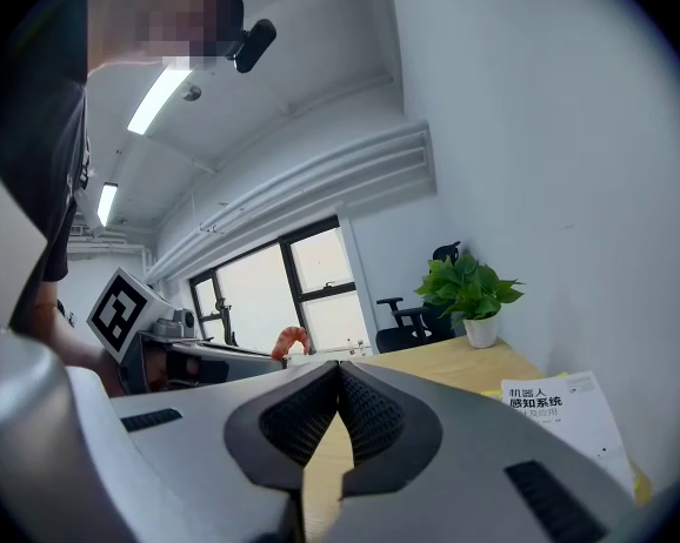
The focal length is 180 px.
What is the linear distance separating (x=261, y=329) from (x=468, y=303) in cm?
285.4

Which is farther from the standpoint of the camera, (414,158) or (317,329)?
(317,329)

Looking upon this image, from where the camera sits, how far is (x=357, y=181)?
1809mm

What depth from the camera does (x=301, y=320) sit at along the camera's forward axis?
2363 millimetres

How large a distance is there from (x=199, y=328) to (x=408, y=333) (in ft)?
13.362

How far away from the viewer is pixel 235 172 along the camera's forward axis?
7.000 feet

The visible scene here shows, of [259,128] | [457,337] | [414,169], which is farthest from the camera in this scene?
[259,128]

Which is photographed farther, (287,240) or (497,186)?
(287,240)

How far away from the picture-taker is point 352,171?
1.624 meters

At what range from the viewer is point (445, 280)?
1.420 ft

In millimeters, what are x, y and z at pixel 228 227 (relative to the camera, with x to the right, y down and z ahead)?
(-1461, -589, 2103)

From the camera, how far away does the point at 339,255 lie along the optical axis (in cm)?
220.2

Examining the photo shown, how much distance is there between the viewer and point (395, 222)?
1.731m

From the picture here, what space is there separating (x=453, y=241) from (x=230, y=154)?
126.37 inches

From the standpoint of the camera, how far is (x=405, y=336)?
134.7cm

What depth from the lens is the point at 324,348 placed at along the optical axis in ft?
7.557

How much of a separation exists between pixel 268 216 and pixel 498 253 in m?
2.327

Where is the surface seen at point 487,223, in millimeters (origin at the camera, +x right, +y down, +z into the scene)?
(863, -288, 848)

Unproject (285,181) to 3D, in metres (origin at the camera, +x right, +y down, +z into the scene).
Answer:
(-0.506, -0.836, 1.522)

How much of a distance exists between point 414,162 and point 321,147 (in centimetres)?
101.1

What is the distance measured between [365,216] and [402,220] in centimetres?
39.1

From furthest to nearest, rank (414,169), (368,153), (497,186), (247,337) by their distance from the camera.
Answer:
(247,337), (414,169), (368,153), (497,186)
